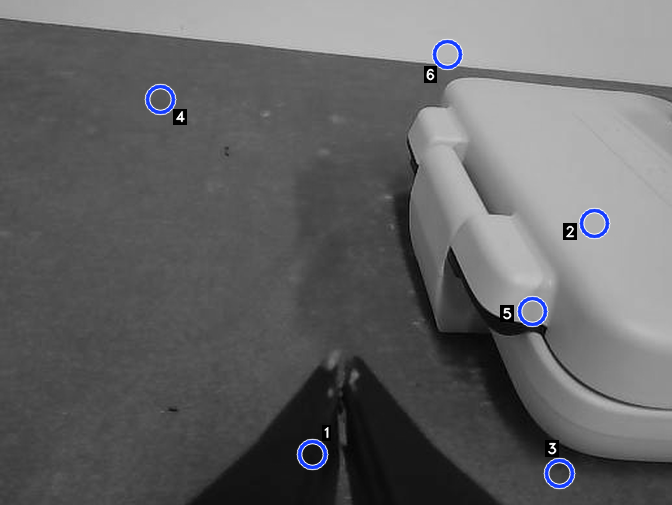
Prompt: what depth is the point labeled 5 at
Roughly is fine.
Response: ~9 in

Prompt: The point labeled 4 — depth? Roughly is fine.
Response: ~20 in

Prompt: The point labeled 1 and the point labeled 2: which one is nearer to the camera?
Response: the point labeled 1

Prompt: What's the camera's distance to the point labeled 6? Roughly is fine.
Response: ~28 in

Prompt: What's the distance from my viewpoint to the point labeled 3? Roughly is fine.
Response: ~10 in

